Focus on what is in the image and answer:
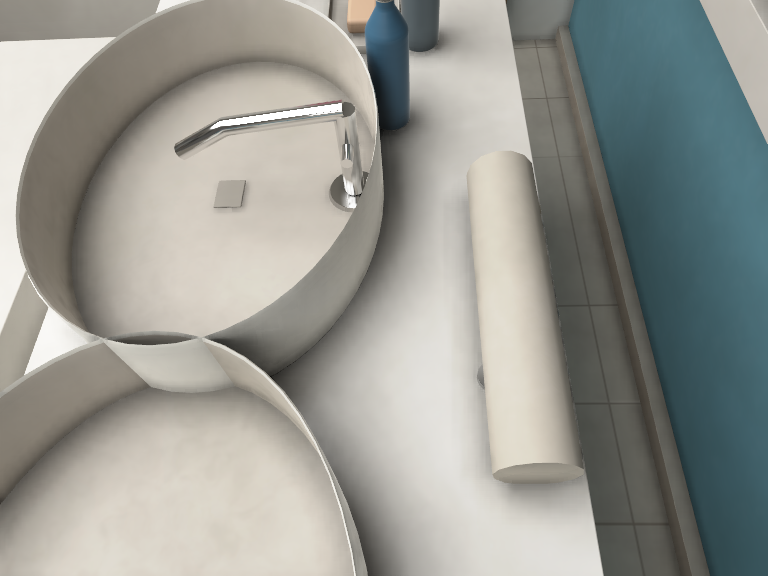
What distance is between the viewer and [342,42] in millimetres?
827

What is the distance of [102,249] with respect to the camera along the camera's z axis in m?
0.78

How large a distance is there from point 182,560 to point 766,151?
112.7cm

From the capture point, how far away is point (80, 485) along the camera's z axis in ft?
2.02

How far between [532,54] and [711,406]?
1594 mm

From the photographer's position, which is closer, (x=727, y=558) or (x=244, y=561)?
(x=244, y=561)

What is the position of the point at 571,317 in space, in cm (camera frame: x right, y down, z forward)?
(54.6, 8.6, 166.6)

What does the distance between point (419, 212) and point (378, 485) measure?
375mm

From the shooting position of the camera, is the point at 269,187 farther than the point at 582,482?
Yes

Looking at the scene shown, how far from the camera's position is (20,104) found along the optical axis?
968 mm

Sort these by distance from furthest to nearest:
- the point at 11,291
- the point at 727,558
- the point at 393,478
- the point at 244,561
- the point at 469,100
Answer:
1. the point at 727,558
2. the point at 469,100
3. the point at 11,291
4. the point at 393,478
5. the point at 244,561

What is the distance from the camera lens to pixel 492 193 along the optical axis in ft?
2.34

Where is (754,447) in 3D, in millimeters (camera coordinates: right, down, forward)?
(701, 302, 1082)

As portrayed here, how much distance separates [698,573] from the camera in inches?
49.42

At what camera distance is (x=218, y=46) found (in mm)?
941

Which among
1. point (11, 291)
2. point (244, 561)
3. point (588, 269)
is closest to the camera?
point (244, 561)

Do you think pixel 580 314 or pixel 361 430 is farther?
pixel 580 314

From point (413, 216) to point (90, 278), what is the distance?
1.446ft

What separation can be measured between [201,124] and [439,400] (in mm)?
577

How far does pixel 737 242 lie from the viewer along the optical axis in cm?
112.6

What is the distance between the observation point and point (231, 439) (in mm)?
634

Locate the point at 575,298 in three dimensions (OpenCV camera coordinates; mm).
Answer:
(569, 31, 1698)

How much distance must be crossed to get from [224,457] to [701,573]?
116.3 centimetres
